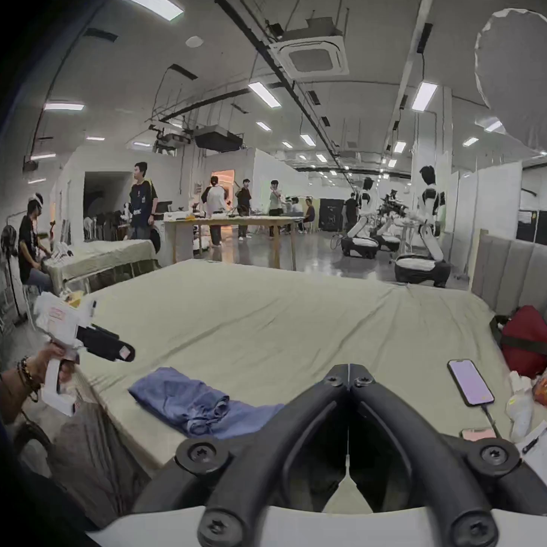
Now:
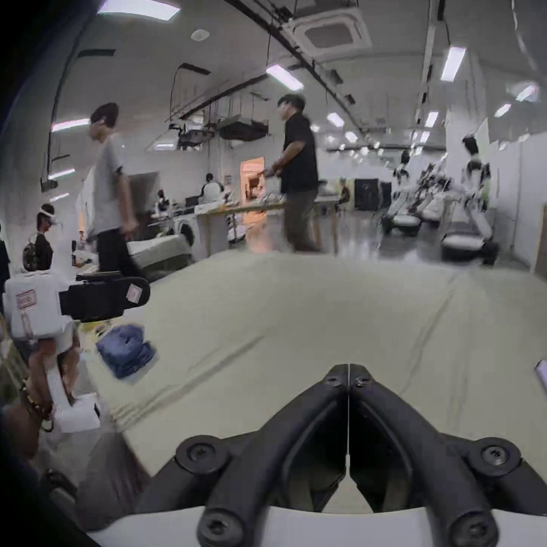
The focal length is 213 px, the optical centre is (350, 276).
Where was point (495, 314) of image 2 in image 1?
[417, 323]
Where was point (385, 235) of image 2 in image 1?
[344, 255]
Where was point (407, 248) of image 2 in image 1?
[364, 269]
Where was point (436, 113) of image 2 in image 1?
[404, 141]
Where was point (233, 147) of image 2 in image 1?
[207, 157]
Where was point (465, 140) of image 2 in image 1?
[423, 171]
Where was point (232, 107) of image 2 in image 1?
[211, 116]
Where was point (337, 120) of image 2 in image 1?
[310, 140]
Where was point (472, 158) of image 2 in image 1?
[427, 187]
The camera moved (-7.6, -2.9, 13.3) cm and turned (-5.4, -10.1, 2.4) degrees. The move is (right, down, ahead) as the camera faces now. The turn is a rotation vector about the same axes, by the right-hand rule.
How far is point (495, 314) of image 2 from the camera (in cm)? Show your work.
Match in image 1: (417, 323)
Lens distortion: too large to triangulate
Depth by eye ≈ 56.3 cm
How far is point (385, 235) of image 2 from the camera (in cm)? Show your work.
Match in image 1: (344, 255)
Lens distortion: small
Corrected for the turn = (344, 255) rotated by (5.4, 10.1, -2.4) degrees = (381, 234)
Parallax in x = 381 − 385 = -4 px, too small to triangulate
Depth by eye ≈ 395.9 cm
